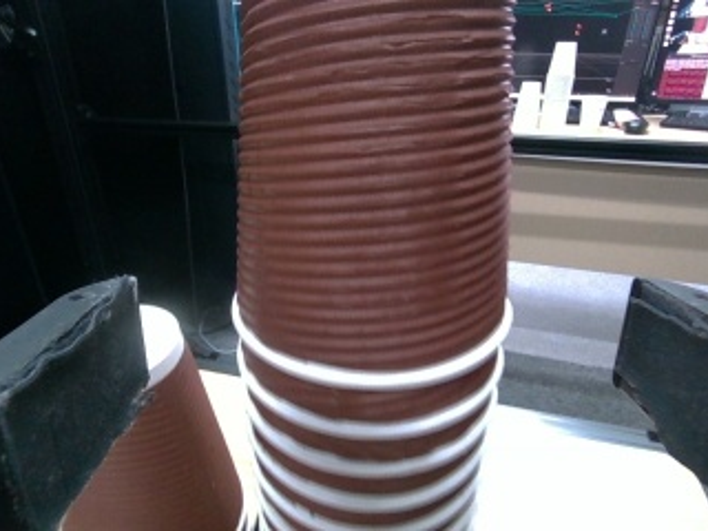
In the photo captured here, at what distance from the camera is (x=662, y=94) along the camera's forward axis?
5.403 feet

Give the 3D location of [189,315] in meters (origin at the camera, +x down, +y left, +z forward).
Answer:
(0.167, 0.553, 1.597)

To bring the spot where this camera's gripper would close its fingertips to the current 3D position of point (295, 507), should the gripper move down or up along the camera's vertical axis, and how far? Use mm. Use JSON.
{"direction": "down", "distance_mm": 68}

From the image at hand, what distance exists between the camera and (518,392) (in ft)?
5.14

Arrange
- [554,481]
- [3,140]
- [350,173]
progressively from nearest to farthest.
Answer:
[350,173]
[554,481]
[3,140]

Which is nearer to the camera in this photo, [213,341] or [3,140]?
[3,140]

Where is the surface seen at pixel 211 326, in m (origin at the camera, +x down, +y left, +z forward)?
(0.206, 0.484, 1.616)

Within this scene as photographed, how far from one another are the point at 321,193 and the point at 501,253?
2.06 inches

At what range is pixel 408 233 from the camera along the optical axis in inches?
4.28

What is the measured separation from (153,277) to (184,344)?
4.887 ft

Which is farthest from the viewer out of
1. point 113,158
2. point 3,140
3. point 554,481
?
point 113,158

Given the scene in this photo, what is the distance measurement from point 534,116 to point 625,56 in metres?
0.48

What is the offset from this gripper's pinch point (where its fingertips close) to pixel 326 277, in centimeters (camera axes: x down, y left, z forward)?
(-0.4, 1.2, 0.1)

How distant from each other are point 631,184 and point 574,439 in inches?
46.53

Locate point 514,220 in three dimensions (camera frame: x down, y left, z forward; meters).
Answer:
(-0.146, -0.513, 1.557)

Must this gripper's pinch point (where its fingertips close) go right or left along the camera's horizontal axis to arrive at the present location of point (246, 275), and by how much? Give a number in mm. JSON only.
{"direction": "left", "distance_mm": 35}

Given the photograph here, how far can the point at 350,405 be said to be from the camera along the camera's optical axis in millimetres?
124

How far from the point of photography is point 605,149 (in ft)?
3.47

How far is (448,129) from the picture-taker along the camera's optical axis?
0.10 m

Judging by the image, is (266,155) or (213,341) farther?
(213,341)

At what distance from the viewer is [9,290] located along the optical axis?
1295 millimetres

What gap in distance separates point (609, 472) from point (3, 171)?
1.46 meters

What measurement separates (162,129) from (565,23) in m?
1.37

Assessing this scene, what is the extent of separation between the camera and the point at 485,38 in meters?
0.10

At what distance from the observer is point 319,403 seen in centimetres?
12.6

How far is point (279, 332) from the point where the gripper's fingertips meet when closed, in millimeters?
30

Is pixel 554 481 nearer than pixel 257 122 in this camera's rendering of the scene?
No
